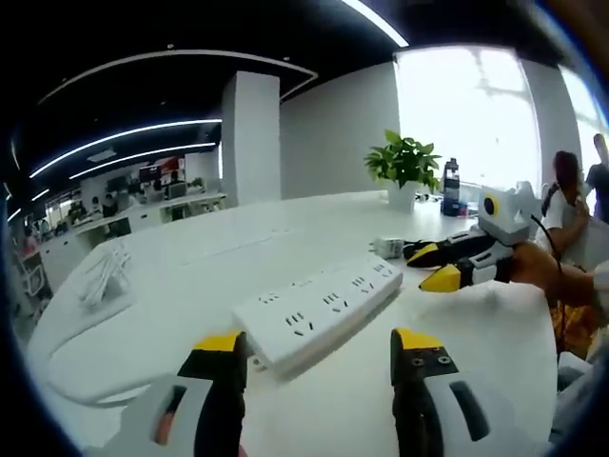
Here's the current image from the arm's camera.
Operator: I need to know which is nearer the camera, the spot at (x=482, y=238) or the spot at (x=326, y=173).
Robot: It looks like the spot at (x=482, y=238) is nearer.
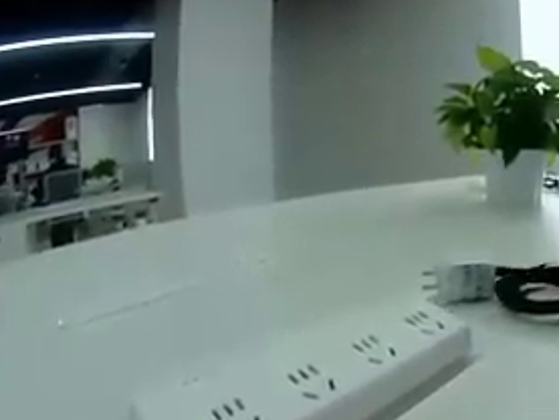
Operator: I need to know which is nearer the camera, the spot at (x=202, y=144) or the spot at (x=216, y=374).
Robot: It looks like the spot at (x=216, y=374) is nearer.
